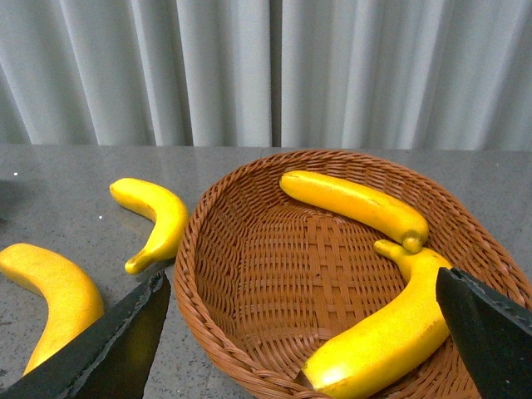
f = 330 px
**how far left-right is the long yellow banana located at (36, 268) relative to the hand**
210mm left.

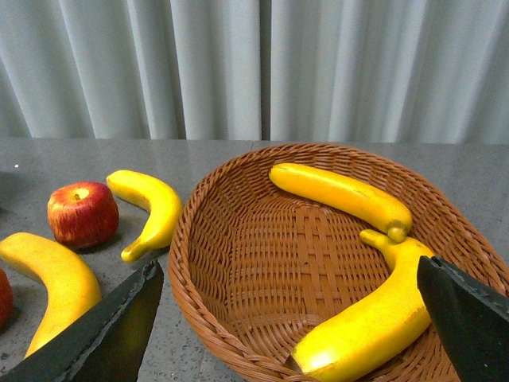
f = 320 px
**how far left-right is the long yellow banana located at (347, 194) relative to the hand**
95mm right.

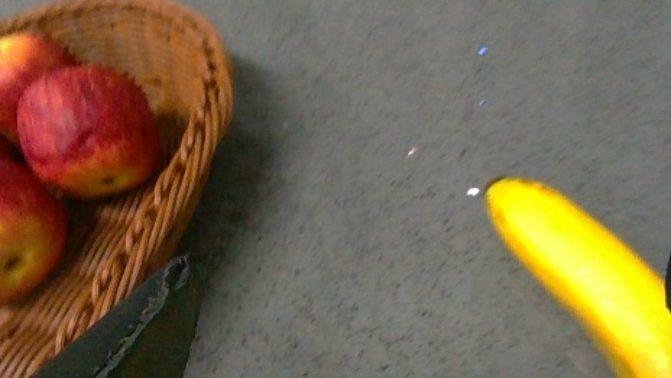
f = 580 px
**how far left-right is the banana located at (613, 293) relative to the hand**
95mm right.

